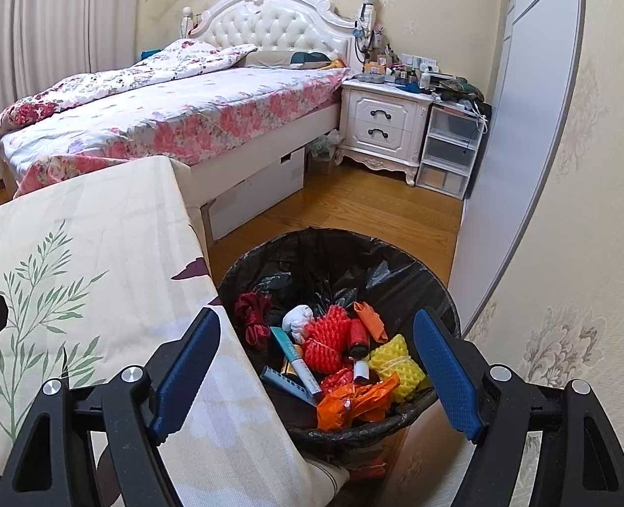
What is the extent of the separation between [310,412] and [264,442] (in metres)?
0.156

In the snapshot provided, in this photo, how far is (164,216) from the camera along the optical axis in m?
0.313

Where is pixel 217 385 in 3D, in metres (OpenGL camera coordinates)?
(-0.060, -0.084, -0.175)

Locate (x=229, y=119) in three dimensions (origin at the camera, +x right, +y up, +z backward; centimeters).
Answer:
(-29.6, 47.3, -98.7)

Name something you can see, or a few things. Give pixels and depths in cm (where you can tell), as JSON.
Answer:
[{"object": "trash bin", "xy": [436, 280], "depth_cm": 34.1}, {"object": "dark red cord", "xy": [254, 312]}, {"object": "teal tube", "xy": [296, 362], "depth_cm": 32.7}, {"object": "yellow foam net", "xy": [396, 357]}]

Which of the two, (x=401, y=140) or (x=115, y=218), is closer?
(x=115, y=218)

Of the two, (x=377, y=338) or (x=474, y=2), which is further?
(x=474, y=2)

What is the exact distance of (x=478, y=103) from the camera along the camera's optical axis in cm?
145.7

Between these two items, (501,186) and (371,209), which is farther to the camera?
(371,209)

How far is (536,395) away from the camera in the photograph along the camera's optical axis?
0.204ft

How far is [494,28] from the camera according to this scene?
1.292 meters

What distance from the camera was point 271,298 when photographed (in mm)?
376

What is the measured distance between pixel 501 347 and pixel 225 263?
106.1 centimetres

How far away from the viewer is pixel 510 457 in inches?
1.72

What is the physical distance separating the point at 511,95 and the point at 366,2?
144.1cm

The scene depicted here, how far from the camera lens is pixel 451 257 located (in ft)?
4.210

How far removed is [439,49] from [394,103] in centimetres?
61.7

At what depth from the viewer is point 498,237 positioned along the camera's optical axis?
21.36 inches
